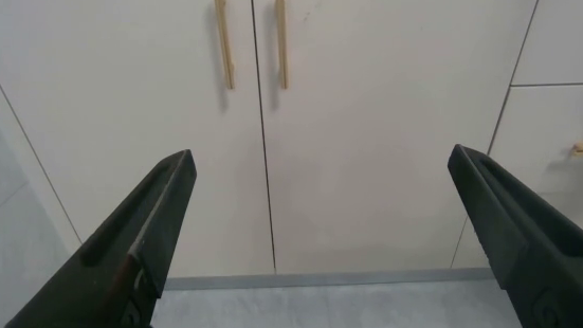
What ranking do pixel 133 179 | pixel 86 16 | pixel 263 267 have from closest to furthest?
pixel 86 16 → pixel 133 179 → pixel 263 267

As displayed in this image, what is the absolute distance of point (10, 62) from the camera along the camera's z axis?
51.8 centimetres

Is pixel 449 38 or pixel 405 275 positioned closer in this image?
pixel 449 38

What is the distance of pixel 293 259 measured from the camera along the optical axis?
745 millimetres

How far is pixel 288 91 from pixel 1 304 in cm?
59.4

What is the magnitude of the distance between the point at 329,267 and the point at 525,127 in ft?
1.524

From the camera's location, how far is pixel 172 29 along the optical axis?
1.611ft

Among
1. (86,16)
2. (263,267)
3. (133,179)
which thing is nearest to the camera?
(86,16)

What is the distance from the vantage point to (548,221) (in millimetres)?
86

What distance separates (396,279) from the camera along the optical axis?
2.775ft

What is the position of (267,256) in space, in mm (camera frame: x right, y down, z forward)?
(-54, 200, 738)

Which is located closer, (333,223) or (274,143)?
(274,143)

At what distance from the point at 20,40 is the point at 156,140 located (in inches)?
8.88

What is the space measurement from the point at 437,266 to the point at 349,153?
14.64 inches

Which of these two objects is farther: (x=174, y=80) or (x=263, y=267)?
(x=263, y=267)

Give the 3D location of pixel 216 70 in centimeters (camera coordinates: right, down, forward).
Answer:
(-11.3, -13.9, 52.2)

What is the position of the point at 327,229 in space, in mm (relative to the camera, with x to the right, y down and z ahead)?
(71, 133, 697)

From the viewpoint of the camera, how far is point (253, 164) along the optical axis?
61.1 cm

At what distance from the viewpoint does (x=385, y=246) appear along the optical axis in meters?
0.726

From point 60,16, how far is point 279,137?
35.2 centimetres

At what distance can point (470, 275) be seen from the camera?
0.842 metres

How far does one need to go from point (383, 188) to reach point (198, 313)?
525 mm

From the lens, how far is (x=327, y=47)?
0.505 m
